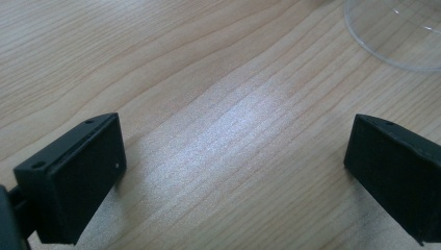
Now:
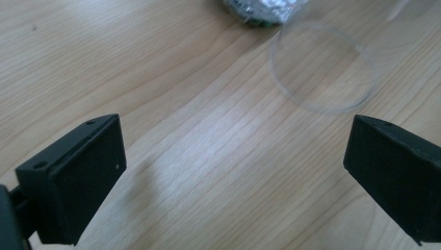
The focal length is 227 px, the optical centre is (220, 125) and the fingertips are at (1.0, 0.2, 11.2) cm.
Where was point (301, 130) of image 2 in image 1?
[386, 88]
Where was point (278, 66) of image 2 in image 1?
[356, 22]
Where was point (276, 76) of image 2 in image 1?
[354, 32]
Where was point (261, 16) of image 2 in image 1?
out of view
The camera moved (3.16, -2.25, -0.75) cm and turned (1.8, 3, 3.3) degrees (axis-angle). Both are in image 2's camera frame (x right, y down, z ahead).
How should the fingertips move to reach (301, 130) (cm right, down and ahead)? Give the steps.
Same point in image 1: (386, 88)
Lens distortion: small
With the camera's turn undone = (386, 88) rotated by (-1.8, -3, -3.3) degrees = (366, 88)
Parallax in x = 366 - 301 = 65 px
Pixels from centre = 366 - 220 = 146 px
Depth = (focal length × move right - pixels from centre × move ahead) / parallax = (227 × 3.16 - 146 × (-0.75)) / 65 = (717.32 - (-109.5)) / 65 = 826.82 / 65 = 12.7 cm
Right of the camera = (x - centre x) × depth / focal length = (301 - 220) × 12.7 / 227 = 4.5 cm
Down from the camera = (y - centre y) × depth / focal length = (130 - 125) × 12.7 / 227 = 0.3 cm
From the fingertips = (right, down, depth) - fingertips = (4.5, 0.3, 12.7) - (1.0, 0.2, 11.2) = (3.5, 0.1, 1.5) cm
Between the fingers? maybe
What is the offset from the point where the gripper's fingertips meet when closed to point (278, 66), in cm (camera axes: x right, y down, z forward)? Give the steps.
Same point in image 1: (356, 22)
Lens distortion: small
With the camera's turn undone = (356, 22) rotated by (-1.8, -3, -3.3) degrees = (333, 26)
Parallax in x = 333 - 278 = 55 px
Pixels from centre = 333 - 220 = 113 px
Depth = (focal length × move right - pixels from centre × move ahead) / parallax = (227 × 3.16 - 113 × (-0.75)) / 55 = (717.32 - (-84.75)) / 55 = 802.07 / 55 = 14.6 cm
Right of the camera = (x - centre x) × depth / focal length = (278 - 220) × 14.6 / 227 = 3.7 cm
Down from the camera = (y - centre y) × depth / focal length = (66 - 125) × 14.6 / 227 = -3.8 cm
From the fingertips = (right, down, depth) - fingertips = (3.7, -3.8, 14.6) - (1.0, 0.2, 11.2) = (2.7, -4.0, 3.4) cm
Between the fingers? no
